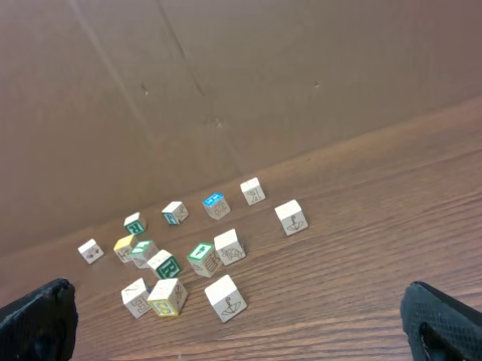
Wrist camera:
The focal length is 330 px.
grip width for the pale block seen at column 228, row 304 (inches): 1.1
